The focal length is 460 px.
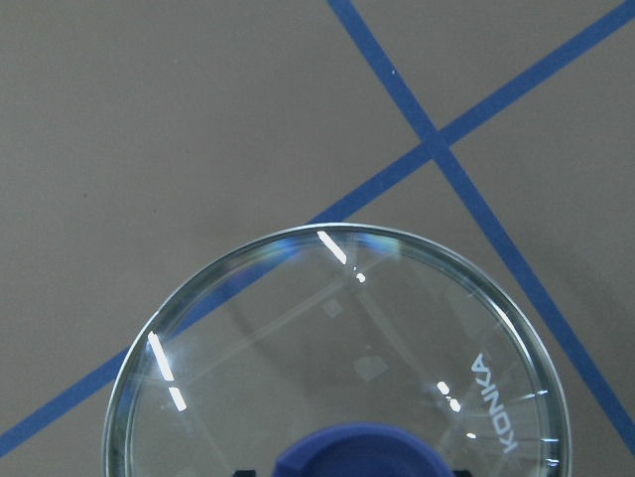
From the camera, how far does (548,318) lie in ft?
0.82

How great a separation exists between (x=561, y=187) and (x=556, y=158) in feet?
0.05

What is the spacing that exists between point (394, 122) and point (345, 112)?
0.086 feet

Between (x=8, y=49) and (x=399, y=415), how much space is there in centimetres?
27.8

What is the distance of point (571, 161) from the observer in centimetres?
24.5

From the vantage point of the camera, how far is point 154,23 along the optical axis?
0.24 m

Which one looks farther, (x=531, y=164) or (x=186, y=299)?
(x=531, y=164)

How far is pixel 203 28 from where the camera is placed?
23.8 cm

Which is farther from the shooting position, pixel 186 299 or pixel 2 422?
pixel 2 422

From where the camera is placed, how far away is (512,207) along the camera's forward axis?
0.25m

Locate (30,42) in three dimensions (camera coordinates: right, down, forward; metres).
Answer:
(-0.148, -0.102, 0.236)

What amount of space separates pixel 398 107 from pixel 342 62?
37 millimetres

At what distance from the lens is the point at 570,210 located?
24.7cm

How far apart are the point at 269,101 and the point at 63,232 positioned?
128mm

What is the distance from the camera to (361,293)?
0.792ft

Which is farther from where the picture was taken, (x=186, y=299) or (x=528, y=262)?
(x=528, y=262)

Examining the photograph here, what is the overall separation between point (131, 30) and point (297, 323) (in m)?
0.17

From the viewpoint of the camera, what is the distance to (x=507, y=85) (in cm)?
24.3

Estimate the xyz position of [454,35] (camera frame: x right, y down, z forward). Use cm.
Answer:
(7.2, -10.7, 24.1)

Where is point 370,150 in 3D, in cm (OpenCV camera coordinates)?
(2.8, -4.7, 24.3)

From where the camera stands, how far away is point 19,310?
244 mm
